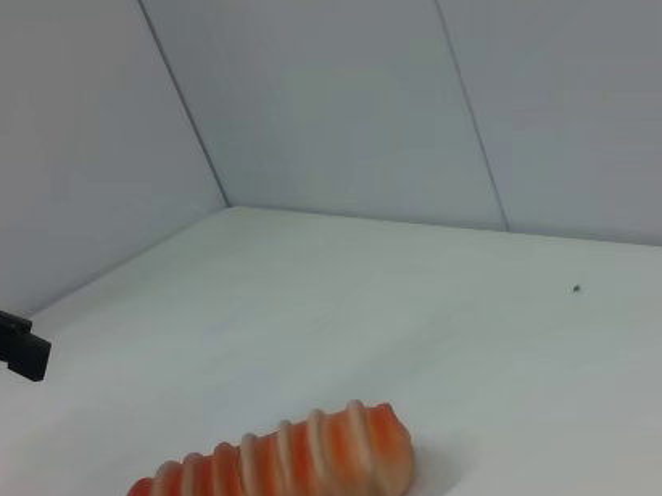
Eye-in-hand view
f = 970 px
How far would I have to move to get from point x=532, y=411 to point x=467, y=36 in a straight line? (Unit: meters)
Best guess: 0.265m.

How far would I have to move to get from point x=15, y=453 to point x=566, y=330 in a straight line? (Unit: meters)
Best guess: 0.379m.

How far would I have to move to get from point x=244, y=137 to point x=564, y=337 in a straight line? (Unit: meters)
Best guess: 0.484m.

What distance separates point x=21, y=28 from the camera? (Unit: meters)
Roughly 0.899m from the viewpoint.

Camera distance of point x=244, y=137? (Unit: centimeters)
About 94.5cm from the camera.

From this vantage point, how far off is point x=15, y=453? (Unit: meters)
About 0.665m.

